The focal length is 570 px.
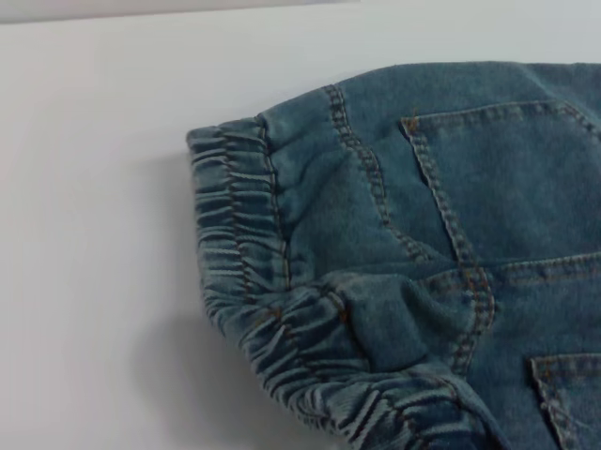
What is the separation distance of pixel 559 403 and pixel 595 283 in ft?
0.226

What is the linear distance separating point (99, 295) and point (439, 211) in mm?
176

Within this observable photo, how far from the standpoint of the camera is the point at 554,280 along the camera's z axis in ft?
0.939

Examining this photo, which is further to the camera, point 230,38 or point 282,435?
point 230,38

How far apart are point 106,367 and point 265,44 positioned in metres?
0.225

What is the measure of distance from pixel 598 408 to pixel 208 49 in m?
0.292

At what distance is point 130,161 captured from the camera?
0.309 metres

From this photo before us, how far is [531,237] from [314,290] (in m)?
0.128

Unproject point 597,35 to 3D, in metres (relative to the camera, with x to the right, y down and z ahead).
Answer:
(0.220, -0.140, 0.417)

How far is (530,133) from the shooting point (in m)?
0.346

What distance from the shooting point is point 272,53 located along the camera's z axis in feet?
1.205

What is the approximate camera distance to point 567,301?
28.2 centimetres

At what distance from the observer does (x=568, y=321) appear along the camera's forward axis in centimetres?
27.8

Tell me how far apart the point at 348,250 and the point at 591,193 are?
0.498 ft

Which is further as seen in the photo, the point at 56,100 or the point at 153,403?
the point at 56,100

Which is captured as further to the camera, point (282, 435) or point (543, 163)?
point (543, 163)

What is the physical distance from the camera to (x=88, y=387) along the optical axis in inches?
9.59

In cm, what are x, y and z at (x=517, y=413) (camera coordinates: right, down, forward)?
(9.9, 8.3, 25.5)

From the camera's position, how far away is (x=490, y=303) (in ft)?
0.899

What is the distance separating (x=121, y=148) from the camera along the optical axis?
1.028ft

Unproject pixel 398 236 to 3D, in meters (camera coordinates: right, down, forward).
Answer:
(0.052, 0.005, 0.285)
